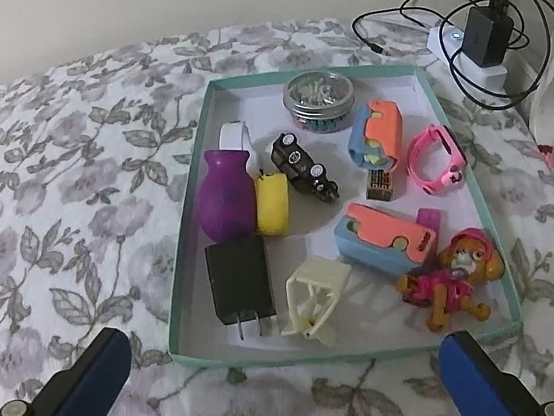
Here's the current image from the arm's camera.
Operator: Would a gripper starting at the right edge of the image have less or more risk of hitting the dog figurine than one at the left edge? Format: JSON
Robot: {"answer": "more"}
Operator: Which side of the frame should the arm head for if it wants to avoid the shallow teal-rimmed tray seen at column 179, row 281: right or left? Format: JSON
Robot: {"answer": "right"}
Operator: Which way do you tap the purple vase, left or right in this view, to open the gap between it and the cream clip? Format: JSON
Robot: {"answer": "left"}
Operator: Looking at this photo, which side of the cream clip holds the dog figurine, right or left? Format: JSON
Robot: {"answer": "right"}
